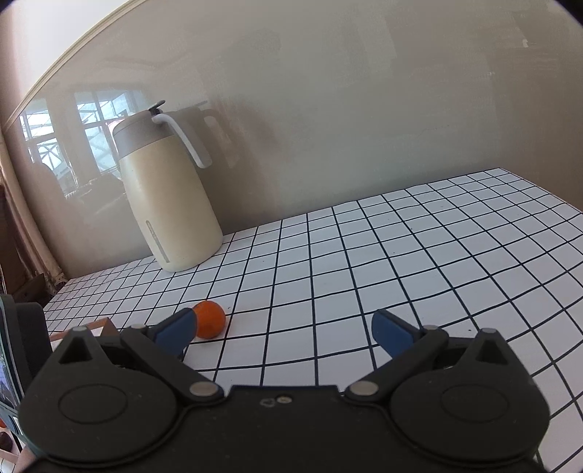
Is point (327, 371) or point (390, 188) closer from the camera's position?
point (327, 371)

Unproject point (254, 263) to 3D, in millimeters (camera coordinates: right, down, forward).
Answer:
(-46, 23, 392)

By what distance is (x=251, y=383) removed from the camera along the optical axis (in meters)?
0.21

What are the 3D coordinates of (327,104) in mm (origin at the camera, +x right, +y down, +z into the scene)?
(73, -250, 425)

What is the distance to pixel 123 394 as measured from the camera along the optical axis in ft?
0.16

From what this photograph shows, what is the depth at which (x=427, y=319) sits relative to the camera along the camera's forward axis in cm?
20.9

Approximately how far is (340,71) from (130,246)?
59.2 cm

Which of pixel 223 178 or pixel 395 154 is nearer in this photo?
pixel 395 154

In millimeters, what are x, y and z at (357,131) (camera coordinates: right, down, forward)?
(127, -208, 442)

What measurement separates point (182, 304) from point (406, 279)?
285 mm

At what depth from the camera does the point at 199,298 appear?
0.35 m

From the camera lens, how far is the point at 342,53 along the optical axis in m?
0.38

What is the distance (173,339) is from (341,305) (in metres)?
0.19

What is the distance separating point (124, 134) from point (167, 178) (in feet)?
0.35

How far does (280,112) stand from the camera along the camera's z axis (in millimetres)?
438

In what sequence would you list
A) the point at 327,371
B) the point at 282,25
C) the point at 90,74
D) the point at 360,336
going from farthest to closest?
the point at 90,74
the point at 282,25
the point at 360,336
the point at 327,371

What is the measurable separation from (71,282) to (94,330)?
0.52 meters

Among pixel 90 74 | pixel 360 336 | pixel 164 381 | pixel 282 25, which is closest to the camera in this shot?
pixel 164 381

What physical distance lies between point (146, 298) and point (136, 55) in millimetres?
476

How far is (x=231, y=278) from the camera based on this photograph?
37.6 cm

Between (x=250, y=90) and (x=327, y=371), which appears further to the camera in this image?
(x=250, y=90)

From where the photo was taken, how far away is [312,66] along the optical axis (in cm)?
39.5

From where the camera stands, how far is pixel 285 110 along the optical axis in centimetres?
43.5
